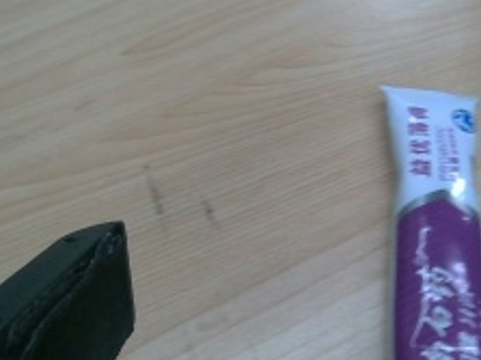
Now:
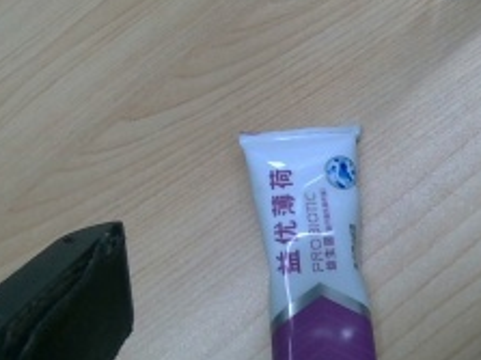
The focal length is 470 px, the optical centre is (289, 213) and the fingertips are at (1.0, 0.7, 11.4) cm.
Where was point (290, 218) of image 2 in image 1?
[424, 138]
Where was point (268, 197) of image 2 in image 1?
[405, 123]
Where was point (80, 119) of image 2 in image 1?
[240, 61]
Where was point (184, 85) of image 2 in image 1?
[332, 51]
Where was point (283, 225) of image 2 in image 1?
[418, 142]
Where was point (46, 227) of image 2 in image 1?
[193, 132]
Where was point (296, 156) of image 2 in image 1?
[430, 102]
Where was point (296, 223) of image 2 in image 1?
[429, 142]
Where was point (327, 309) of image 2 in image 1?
[448, 208]
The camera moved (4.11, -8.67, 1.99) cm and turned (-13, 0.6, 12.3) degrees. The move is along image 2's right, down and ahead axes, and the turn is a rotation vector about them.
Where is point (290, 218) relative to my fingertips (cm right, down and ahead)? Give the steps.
Same point in image 1: (424, 138)
Lens distortion: small
With the camera's turn undone = (424, 138) rotated by (13, -0.6, -12.3) degrees = (396, -6)
Shift in y = -6 - 218 = -224 px
Pixels from centre = -6 - 213 = -219 px
Depth = (focal length · move down - pixels from centre · move ahead) / shift = (470 · (-8.67) - (-219) · 1.99) / (-224) = (-4074.9 - (-435.81)) / (-224) = -3639.09 / (-224) = 16.2 cm
Right of the camera = (x - centre x) · depth / focal length = (290 - 289) · 16.2 / 470 = 0.0 cm
Down from the camera = (y - centre y) · depth / focal length = (218 - 213) · 16.2 / 470 = 0.2 cm
From the fingertips = (right, down, depth) - fingertips = (0.0, 0.2, 16.2) - (1.0, 0.7, 11.4) = (-1.0, -0.5, 4.8) cm
Between the fingers? no
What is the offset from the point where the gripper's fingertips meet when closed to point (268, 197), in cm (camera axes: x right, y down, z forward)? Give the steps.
Same point in image 1: (405, 123)
Lens distortion: small
With the camera's turn undone = (405, 123) rotated by (13, -0.6, -12.3) degrees = (373, -18)
Shift in y = -18 - 197 = -215 px
Pixels from centre = -18 - 213 = -231 px
Depth = (focal length · move down - pixels from centre · move ahead) / shift = (470 · (-8.67) - (-231) · 1.99) / (-215) = (-4074.9 - (-459.69)) / (-215) = -3615.21 / (-215) = 16.8 cm
Right of the camera = (x - centre x) · depth / focal length = (268 - 289) · 16.8 / 470 = -0.8 cm
Down from the camera = (y - centre y) · depth / focal length = (197 - 213) · 16.8 / 470 = -0.6 cm
From the fingertips = (right, down, depth) - fingertips = (-0.8, -0.6, 16.8) - (1.0, 0.7, 11.4) = (-1.8, -1.3, 5.4) cm
Between the fingers? no
